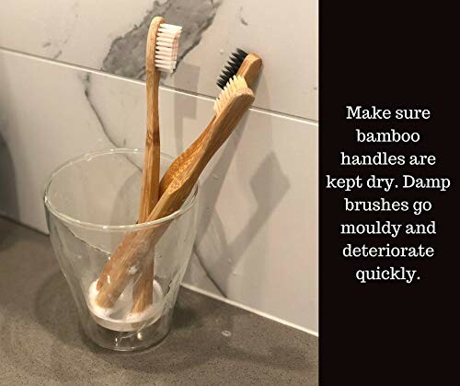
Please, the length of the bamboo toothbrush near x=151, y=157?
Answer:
17.4 centimeters.
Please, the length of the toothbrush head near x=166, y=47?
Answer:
2.7 centimeters.
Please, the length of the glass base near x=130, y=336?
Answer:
5.1 centimeters.
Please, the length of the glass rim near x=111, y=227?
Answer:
9.0 centimeters.
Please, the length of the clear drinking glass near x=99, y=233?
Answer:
12.7 centimeters.
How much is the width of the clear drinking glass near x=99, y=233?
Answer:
8.9 centimeters.
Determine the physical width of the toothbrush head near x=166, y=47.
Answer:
1.3 centimeters.
